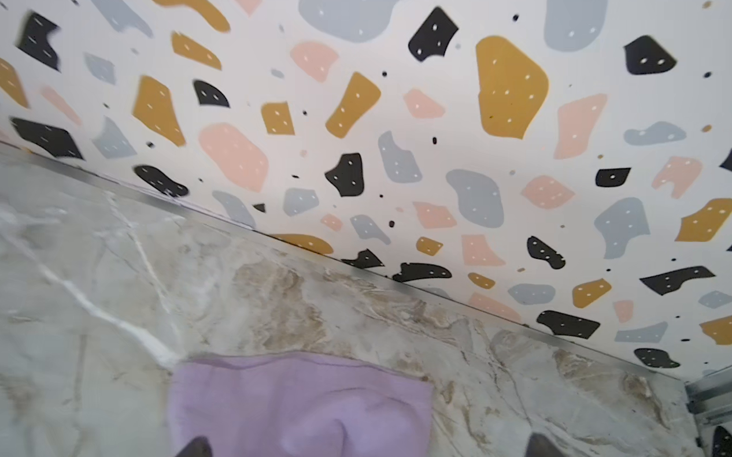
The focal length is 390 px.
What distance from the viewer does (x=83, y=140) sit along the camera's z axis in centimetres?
33.3

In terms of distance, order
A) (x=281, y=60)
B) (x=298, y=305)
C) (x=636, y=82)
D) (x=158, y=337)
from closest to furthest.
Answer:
(x=636, y=82) → (x=281, y=60) → (x=158, y=337) → (x=298, y=305)

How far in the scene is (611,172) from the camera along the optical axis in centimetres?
24.9

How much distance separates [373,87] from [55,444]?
274 mm

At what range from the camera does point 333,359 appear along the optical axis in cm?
29.7

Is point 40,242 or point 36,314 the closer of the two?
point 36,314

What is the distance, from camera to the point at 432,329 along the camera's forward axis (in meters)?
0.333

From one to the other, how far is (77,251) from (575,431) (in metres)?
0.412

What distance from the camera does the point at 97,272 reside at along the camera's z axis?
289 mm

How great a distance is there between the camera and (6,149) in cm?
33.3

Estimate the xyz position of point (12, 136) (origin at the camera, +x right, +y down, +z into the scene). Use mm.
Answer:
(-311, -76, 347)

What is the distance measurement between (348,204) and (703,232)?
25.4cm

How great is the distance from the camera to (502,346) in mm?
341

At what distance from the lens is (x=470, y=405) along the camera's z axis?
0.997 feet

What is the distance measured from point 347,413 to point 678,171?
0.262 m

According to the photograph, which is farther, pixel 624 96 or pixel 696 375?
pixel 696 375

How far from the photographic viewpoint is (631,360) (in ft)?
1.279

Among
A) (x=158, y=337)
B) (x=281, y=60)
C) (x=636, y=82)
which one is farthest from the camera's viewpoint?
(x=158, y=337)

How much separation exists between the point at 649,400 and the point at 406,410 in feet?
0.771

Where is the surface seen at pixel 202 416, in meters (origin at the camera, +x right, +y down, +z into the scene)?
(-0.107, 0.115, 0.254)

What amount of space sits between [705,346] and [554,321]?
13.1 centimetres

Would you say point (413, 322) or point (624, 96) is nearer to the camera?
point (624, 96)

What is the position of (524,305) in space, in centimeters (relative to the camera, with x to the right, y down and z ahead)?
(14.9, 6.9, 36.4)
